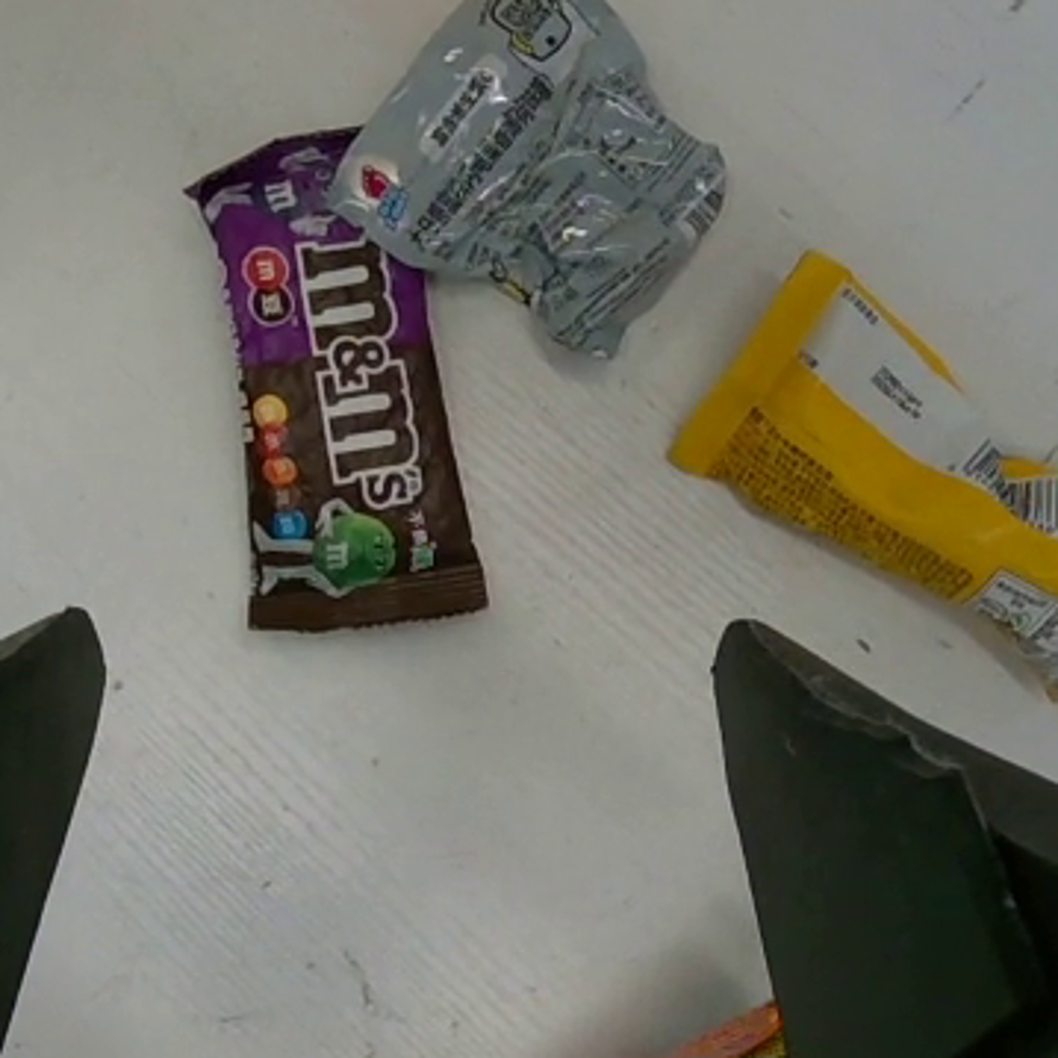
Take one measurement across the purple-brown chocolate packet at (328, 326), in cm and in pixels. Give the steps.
Real span ≈ 12.8 cm
Endpoints: (302, 135), (369, 623)
Span in the image = √((369 − 302)² + (623 − 135)²) = 493 px
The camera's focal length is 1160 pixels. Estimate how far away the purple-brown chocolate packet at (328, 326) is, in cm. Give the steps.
Depth = focal length × real span ÷ span in the image = 1160 × 12.8 ÷ 493 = 30.1 cm
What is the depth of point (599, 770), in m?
0.307
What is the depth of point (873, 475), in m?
0.285
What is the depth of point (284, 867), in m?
0.308
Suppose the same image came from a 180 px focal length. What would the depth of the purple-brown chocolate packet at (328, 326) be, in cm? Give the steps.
Depth = focal length × real span ÷ span in the image = 180 × 12.8 ÷ 493 = 4.7 cm
